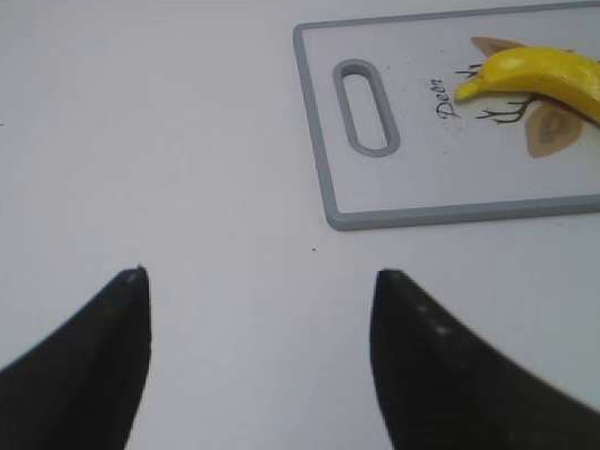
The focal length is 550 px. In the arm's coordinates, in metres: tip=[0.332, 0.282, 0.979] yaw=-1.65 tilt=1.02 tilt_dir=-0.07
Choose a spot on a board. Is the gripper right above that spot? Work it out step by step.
Board: pixel (425, 213)
Going straight down, the gripper lands: below the image
Error right in the image ≈ 0.116 m
Error up in the image ≈ 0.163 m
Image right, in the arm's axes = (cos(yaw), sin(yaw)) = (cos(-1.65), sin(-1.65)) = (-0.079, -0.997)
Image up, in the arm's axes = (-sin(yaw), cos(yaw)) = (0.997, -0.079)
Move = error right * image right + error up * image up = 0.116 * (-0.079, -0.997) + 0.163 * (0.997, -0.079) = (0.153, -0.129) m
Goal = tip + move = (0.332, 0.282) + (0.153, -0.129) = (0.485, 0.153) m
Distance to move = sqrt(0.153^2 + (-0.129)^2) = 0.200 m
Lined up (within 0.02 m)? 0.200 >= 0.02, so no
